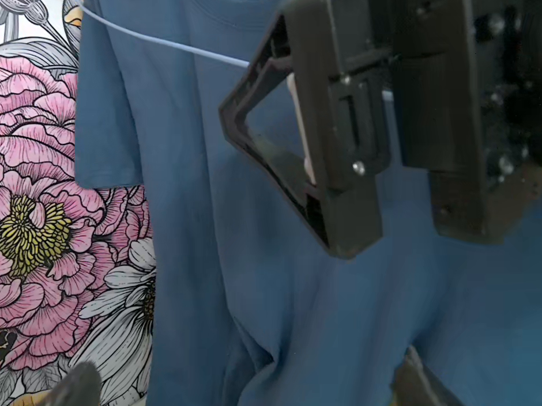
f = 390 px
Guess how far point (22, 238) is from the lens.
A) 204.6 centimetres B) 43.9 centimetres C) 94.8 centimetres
B
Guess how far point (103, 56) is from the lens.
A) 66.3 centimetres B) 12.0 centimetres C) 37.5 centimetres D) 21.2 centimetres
C
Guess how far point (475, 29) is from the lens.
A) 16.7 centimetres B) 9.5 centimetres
B
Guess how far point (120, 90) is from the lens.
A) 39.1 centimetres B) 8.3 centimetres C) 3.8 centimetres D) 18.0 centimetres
A
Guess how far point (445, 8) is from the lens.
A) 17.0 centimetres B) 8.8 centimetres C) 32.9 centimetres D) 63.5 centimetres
B
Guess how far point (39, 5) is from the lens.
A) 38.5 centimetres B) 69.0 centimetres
A
